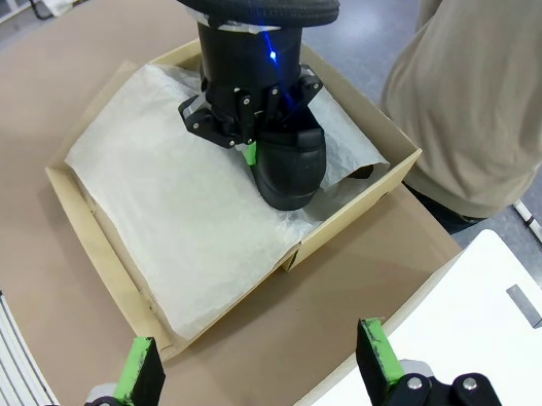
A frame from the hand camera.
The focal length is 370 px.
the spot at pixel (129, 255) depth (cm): 48.1
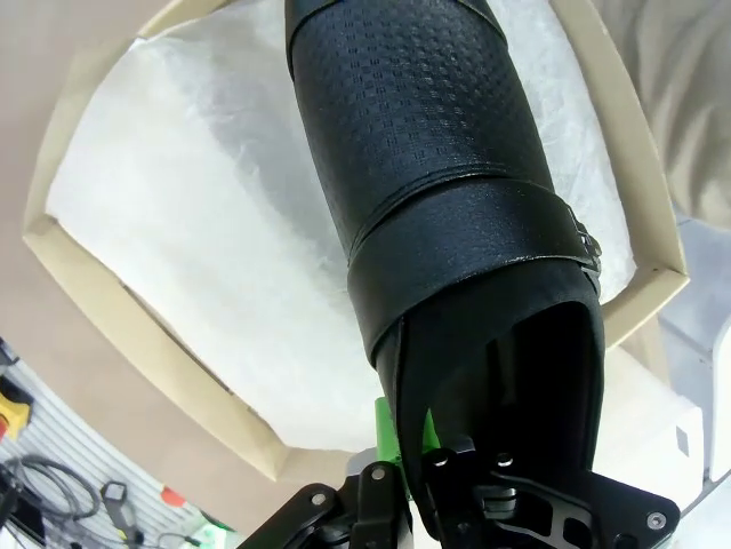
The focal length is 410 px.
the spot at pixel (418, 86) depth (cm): 10.1
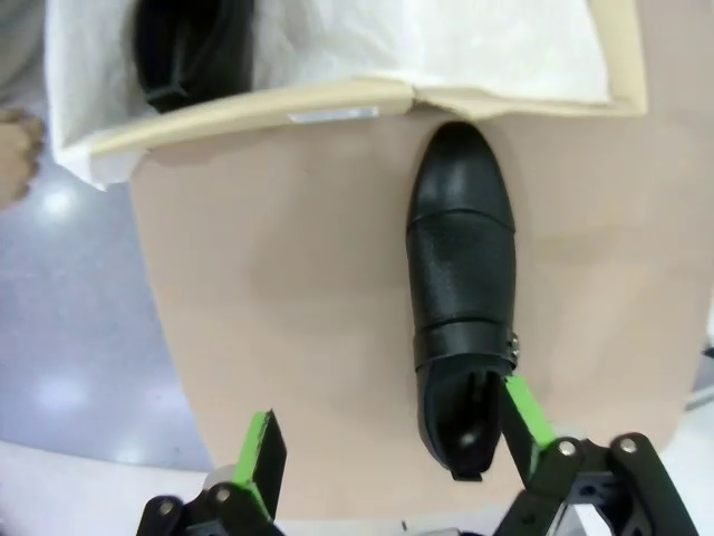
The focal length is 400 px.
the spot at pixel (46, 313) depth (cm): 139.4
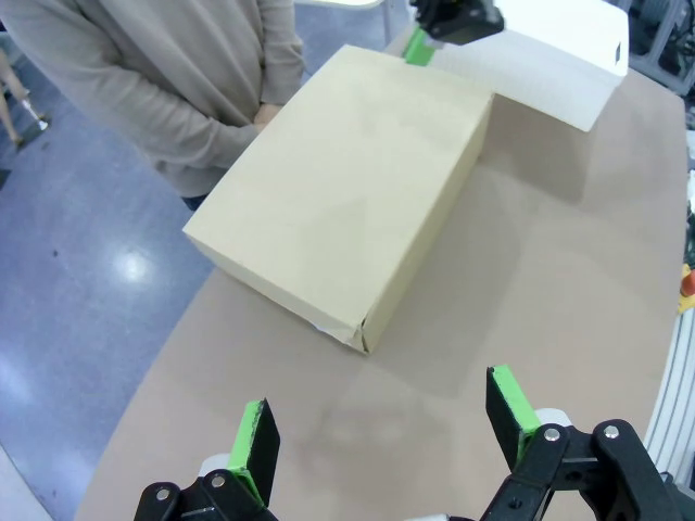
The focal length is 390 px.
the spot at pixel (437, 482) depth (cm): 37.8
